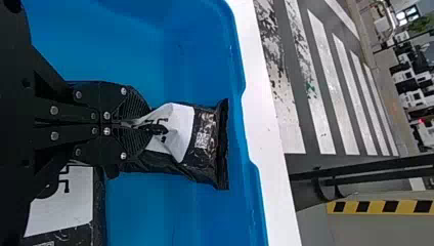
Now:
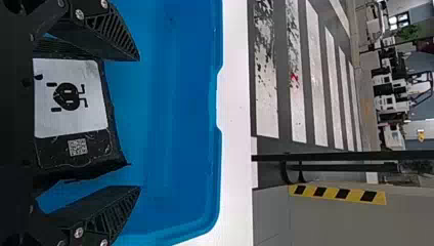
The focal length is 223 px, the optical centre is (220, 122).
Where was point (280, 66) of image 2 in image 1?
[294, 78]
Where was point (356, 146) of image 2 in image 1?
[391, 149]
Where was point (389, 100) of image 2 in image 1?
[416, 96]
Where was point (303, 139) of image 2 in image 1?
[332, 151]
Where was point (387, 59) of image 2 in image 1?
[404, 55]
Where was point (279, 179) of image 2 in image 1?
[314, 198]
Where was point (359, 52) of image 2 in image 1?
[373, 52]
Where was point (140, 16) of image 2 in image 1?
[146, 47]
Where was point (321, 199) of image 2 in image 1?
[367, 215]
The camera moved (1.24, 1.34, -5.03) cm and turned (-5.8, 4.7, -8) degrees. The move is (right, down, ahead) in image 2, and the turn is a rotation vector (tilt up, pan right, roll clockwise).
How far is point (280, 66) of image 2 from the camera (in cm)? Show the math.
Same point in image 1: (294, 78)
Lens distortion: small
Corrected for the turn = (294, 78) rotated by (5.8, -4.7, 8) degrees = (283, 65)
Shift in x = 283 - 280 = 3 px, too small to triangulate
Depth ≈ 237.8 cm
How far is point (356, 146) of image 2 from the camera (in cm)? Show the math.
Same point in image 1: (391, 149)
Lens distortion: small
Corrected for the turn = (391, 149) rotated by (5.8, -4.7, 8) degrees = (358, 146)
Shift in x = 358 - 356 = 2 px, too small to triangulate
Depth ≈ 485.7 cm
